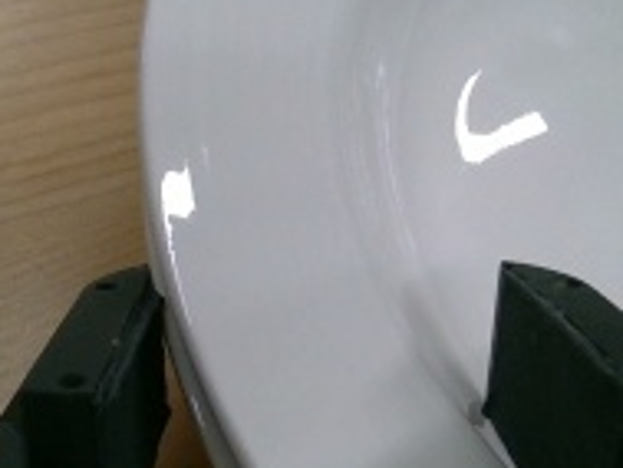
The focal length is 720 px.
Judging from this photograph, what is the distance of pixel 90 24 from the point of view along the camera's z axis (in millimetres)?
171

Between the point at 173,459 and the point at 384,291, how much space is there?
48mm

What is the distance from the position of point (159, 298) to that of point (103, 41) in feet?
0.336

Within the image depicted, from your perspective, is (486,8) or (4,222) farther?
(486,8)

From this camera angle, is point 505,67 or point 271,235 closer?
point 271,235

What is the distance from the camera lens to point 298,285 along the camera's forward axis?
0.291 feet

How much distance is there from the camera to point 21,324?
124 mm

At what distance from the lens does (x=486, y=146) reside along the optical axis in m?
0.153

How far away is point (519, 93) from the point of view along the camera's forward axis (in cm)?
16.4

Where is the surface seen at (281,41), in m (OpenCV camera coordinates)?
(-0.004, -0.028, 0.105)

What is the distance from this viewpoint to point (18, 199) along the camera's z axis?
138 millimetres

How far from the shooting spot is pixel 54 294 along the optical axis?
13.0cm

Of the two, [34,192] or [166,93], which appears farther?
[34,192]

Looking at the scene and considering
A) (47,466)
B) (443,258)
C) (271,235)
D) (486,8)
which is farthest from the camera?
(486,8)

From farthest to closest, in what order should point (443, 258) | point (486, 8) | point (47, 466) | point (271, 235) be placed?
point (486, 8)
point (443, 258)
point (271, 235)
point (47, 466)

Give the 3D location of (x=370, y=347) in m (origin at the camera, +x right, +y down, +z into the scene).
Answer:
(0.007, 0.014, 0.090)

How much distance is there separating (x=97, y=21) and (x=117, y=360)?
12.2 centimetres

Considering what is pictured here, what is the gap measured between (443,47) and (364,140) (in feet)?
0.144

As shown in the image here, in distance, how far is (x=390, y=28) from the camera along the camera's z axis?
5.32 inches

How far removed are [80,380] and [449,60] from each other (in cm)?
10.9

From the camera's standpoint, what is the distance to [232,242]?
0.289ft

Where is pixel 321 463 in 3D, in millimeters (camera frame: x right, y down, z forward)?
(1, 26, 81)
